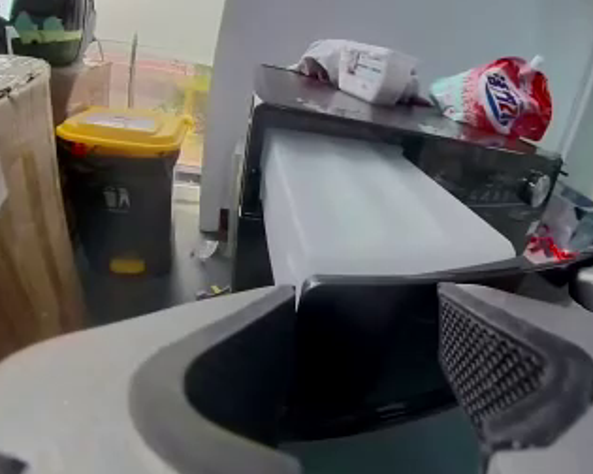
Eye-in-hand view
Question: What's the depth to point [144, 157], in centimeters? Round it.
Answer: 80

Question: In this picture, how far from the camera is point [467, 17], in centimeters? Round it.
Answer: 88

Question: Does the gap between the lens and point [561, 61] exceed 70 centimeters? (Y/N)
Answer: Y

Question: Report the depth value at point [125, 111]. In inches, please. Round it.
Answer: 36

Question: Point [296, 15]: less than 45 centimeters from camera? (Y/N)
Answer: N

